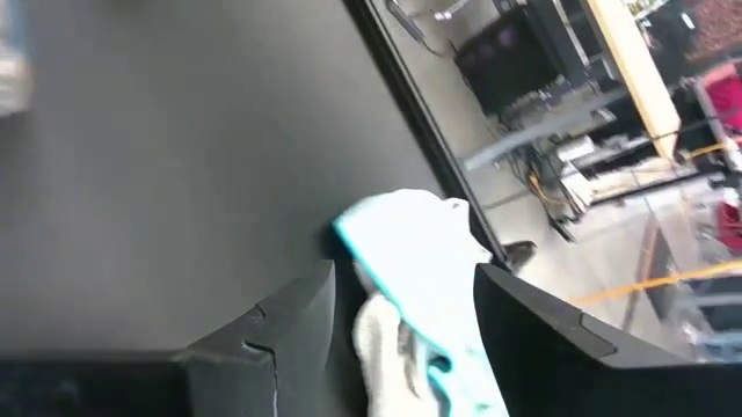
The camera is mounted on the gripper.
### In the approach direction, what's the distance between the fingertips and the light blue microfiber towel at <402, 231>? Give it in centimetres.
Approximately 23.0 centimetres.

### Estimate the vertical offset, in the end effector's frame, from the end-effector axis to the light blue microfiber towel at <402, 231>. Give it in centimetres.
Down 8.7 centimetres.

